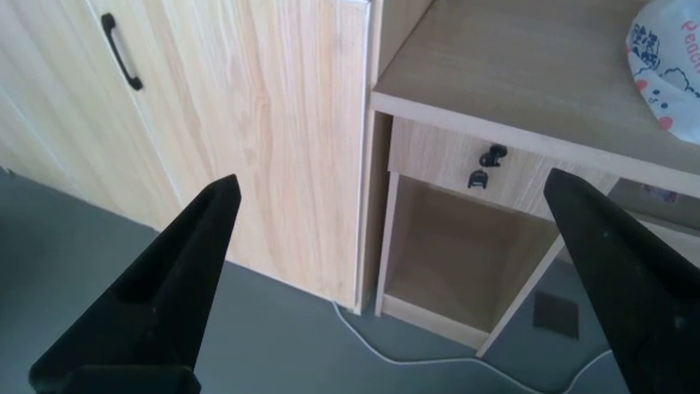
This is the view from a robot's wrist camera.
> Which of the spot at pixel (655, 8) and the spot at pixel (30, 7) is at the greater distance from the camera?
spot at pixel (30, 7)
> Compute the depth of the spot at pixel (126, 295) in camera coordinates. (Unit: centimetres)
8.4
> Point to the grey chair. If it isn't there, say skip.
skip
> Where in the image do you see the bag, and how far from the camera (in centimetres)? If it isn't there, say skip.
(689, 62), 43.7 centimeters
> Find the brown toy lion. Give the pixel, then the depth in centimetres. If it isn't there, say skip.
skip
